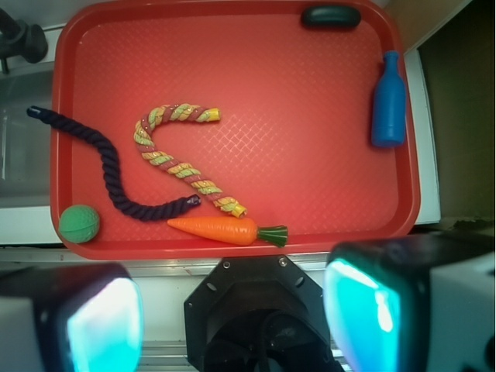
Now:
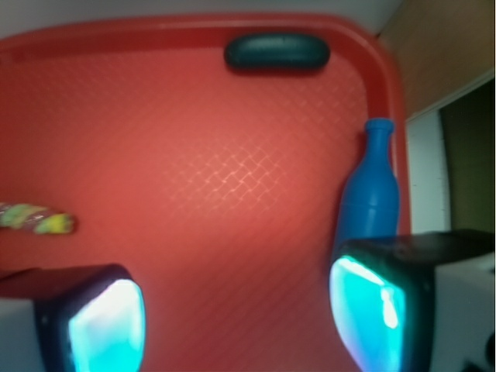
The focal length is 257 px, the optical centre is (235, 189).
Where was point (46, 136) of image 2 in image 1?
[190, 64]
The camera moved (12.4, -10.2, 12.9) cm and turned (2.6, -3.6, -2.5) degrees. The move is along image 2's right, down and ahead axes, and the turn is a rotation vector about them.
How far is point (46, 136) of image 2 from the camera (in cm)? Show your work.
In image 1: (190, 64)
Lens distortion: too large to triangulate
Depth ≈ 20.0 cm
